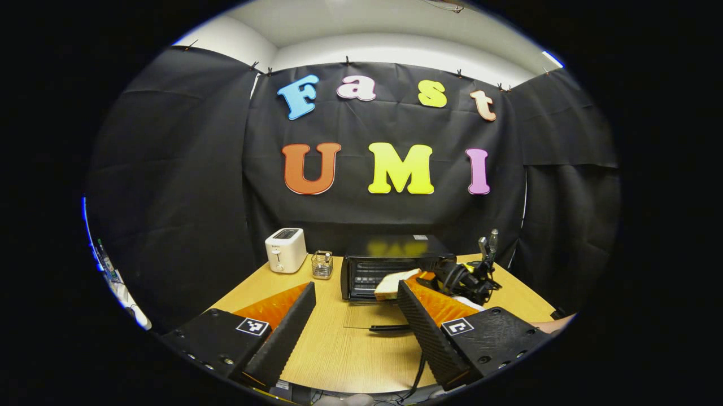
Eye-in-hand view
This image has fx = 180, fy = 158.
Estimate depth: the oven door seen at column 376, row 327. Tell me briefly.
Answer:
332 millimetres, roughly.
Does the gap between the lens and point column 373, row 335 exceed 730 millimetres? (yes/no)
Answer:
no
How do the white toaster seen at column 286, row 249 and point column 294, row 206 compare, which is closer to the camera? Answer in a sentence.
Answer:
The nearer one is the white toaster seen at column 286, row 249.
